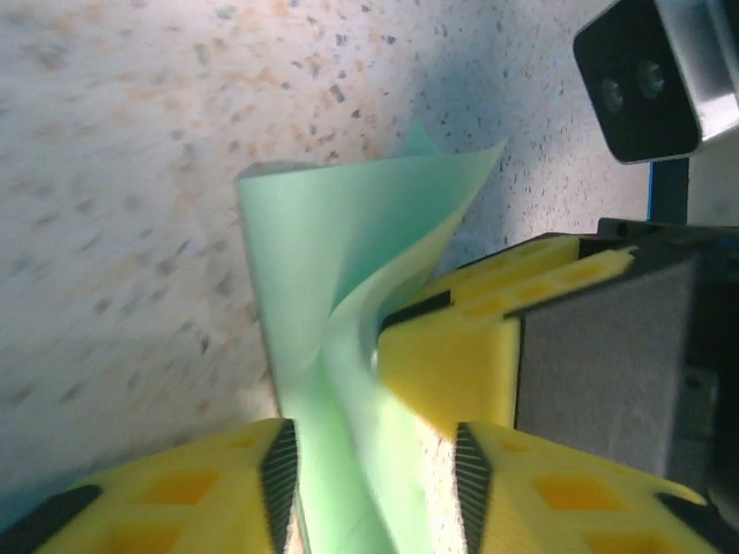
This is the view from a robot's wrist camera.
Question: Tell me how the hand must move, in its own frame, to be at the paper at pixel [344, 241].
Answer: left: 0.3 inches, up: 1.1 inches, forward: 1.5 inches

